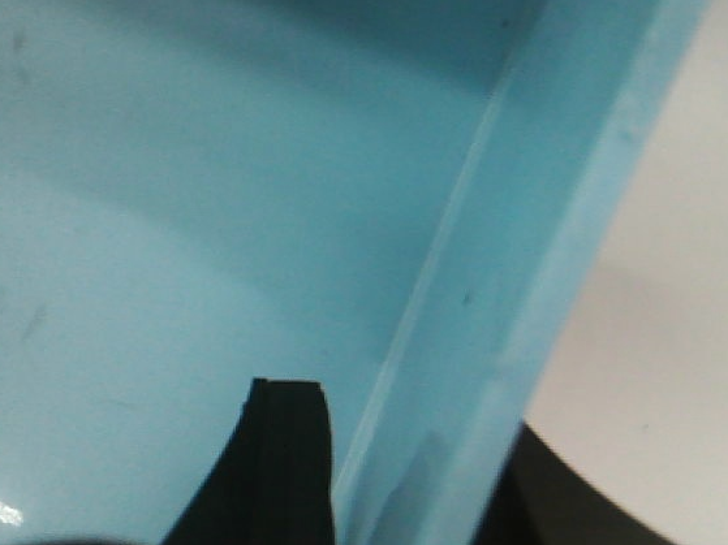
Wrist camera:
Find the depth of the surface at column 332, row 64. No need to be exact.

18 centimetres

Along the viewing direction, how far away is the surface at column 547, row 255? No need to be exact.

10 centimetres

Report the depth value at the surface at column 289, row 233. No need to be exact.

18 centimetres

